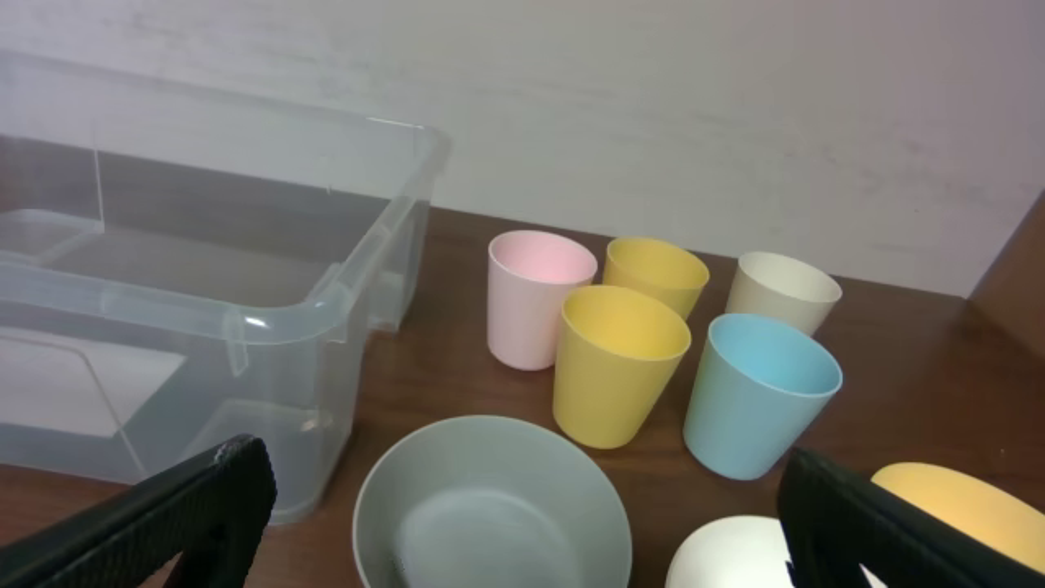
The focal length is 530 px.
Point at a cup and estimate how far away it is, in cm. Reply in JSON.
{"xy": [626, 334], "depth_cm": 34.2}
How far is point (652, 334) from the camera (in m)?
0.332
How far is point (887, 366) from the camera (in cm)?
47.3
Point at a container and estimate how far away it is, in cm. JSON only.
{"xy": [216, 211], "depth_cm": 44.0}
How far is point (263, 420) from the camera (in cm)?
21.0
